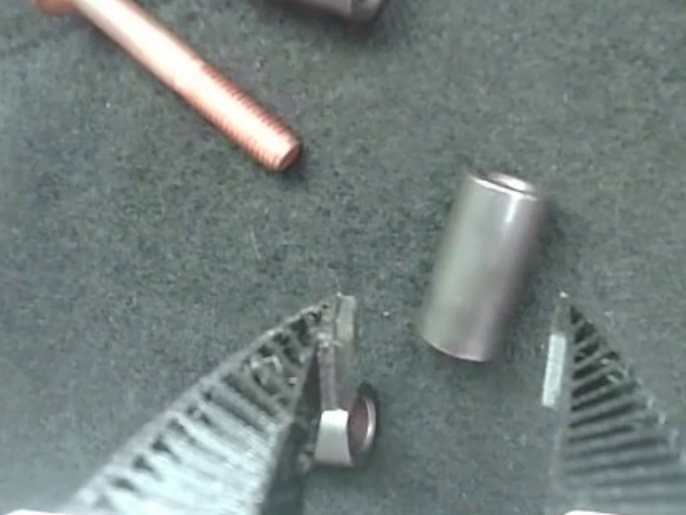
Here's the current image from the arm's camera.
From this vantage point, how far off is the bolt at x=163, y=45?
169 mm

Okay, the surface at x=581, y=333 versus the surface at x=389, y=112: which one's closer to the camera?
the surface at x=581, y=333

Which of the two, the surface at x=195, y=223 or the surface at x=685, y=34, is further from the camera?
the surface at x=195, y=223

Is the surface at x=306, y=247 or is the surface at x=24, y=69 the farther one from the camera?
the surface at x=24, y=69

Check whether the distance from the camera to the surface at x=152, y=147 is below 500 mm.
yes

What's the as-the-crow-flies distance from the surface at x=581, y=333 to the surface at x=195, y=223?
114 mm

